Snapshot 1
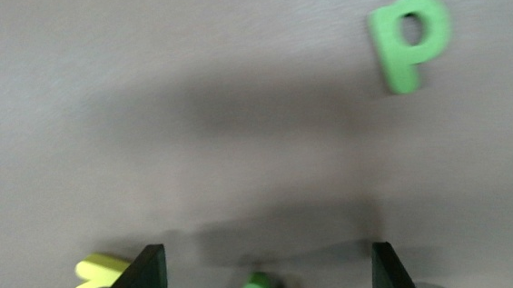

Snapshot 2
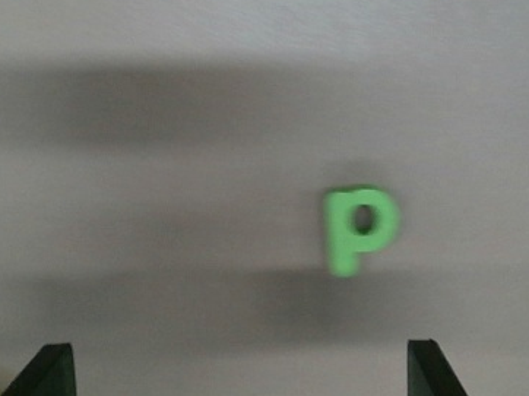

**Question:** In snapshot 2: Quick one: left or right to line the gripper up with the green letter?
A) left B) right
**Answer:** B) right

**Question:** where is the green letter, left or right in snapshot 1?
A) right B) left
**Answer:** A) right

